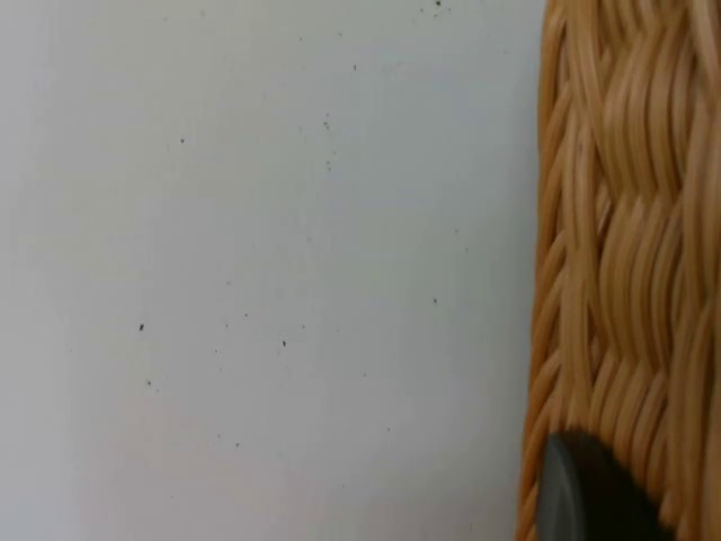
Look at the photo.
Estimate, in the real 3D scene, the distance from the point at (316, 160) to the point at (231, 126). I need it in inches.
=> 0.9 in
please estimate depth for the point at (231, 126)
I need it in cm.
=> 17.1 cm
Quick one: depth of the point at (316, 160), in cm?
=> 18.3 cm
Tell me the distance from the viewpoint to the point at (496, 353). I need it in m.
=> 0.224 m
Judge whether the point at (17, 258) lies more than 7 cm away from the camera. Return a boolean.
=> True
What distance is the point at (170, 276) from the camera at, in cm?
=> 17.2 cm
